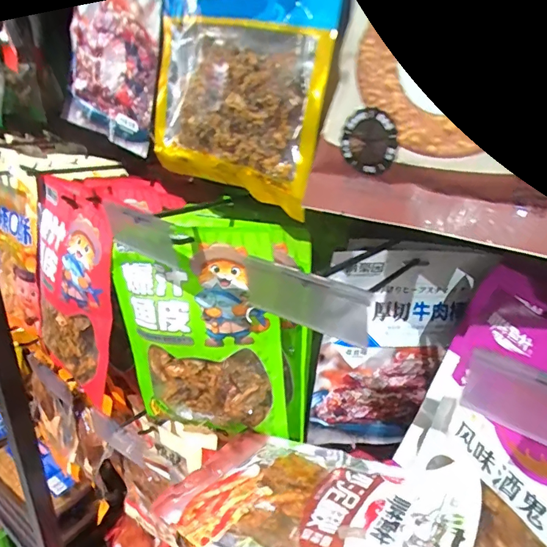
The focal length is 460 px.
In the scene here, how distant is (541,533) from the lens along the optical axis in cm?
33.7

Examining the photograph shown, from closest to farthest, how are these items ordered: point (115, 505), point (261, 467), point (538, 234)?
1. point (538, 234)
2. point (261, 467)
3. point (115, 505)

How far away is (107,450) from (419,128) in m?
0.674

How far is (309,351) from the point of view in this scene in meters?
0.516

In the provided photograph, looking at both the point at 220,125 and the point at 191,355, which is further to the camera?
the point at 191,355

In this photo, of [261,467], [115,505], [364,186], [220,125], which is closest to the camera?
[364,186]

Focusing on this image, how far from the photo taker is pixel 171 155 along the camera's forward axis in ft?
1.493

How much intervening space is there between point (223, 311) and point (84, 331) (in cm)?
21.8

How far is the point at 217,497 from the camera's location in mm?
412

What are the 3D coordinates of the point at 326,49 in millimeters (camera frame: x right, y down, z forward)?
(39, -166, 338)

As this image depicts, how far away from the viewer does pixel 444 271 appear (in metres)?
0.481

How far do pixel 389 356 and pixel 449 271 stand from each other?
4.43 inches

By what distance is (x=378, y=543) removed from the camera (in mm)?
342

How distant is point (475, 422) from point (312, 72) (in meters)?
0.316

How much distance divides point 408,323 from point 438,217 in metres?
0.234

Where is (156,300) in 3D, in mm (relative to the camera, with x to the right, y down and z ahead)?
(-127, 29, 494)

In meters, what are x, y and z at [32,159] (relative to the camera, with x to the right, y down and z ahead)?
(-0.372, -0.176, 0.701)

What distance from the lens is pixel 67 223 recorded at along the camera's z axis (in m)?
0.544

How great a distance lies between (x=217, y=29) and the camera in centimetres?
38.0

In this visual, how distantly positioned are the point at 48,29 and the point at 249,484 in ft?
1.738

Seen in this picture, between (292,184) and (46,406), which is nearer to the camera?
(292,184)

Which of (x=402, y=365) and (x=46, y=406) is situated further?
(x=46, y=406)

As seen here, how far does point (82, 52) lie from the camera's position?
47.6 centimetres
